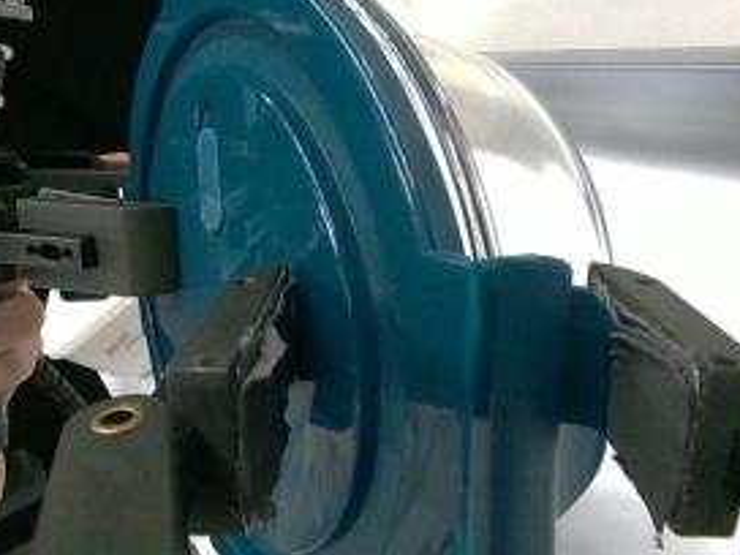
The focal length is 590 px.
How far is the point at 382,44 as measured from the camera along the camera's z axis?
85mm

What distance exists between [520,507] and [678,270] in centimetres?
15.9

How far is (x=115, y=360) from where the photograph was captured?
383mm

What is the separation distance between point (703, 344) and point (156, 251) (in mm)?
128

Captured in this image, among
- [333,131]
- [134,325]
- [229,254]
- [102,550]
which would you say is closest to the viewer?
[102,550]

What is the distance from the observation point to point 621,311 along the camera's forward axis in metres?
0.082

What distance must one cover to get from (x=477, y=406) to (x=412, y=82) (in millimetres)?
46

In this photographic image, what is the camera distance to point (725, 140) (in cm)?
21.3

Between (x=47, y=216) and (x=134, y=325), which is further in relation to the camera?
(x=134, y=325)

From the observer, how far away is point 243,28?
0.110m

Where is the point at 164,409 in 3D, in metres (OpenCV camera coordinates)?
(-0.022, 0.014, 0.065)

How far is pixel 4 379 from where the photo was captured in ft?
0.720

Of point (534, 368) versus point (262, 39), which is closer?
point (534, 368)

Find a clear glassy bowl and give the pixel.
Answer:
(534, 126)

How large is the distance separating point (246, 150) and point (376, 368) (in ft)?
0.169

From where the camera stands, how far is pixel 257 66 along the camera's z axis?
0.105 metres

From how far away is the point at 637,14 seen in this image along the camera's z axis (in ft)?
0.818

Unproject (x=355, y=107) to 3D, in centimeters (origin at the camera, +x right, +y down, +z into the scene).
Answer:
(-0.2, -2.4, 8.3)
